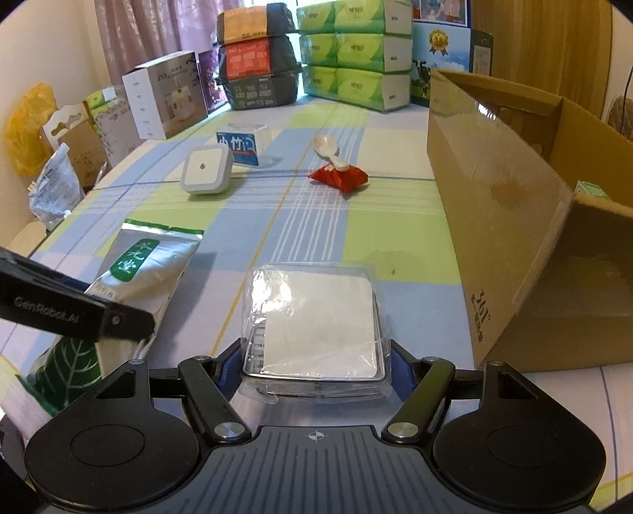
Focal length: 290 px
distance to the spot at x=423, y=307 minus distance to the spot at x=478, y=106:
56 millimeters
distance to the spot at x=299, y=114 minus distance to the spot at x=338, y=185:
221 millimeters
distance to the spot at x=223, y=84 minus distance to the spot at x=118, y=273:
383 millimeters
depth reading for the spot at x=99, y=93:
955 millimeters
